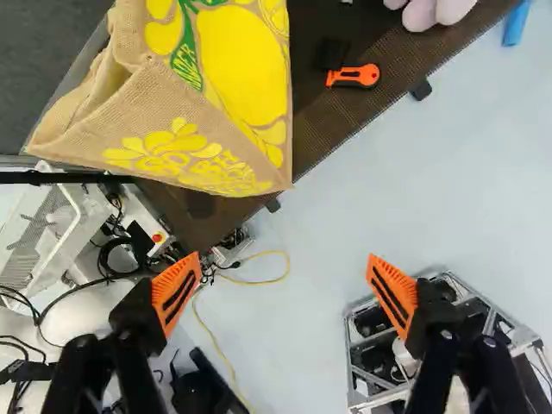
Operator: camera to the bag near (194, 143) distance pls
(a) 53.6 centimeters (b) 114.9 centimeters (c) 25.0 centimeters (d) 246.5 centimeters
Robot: (c)
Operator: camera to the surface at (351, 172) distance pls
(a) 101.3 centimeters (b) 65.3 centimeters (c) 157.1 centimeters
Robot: (a)
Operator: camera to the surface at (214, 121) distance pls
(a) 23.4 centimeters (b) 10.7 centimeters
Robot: (a)
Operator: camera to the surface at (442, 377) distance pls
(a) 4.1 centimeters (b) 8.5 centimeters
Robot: (b)
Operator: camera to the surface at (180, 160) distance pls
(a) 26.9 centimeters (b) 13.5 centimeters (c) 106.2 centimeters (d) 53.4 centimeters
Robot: (a)
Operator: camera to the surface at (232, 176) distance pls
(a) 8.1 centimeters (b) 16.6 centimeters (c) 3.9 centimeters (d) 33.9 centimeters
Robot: (d)
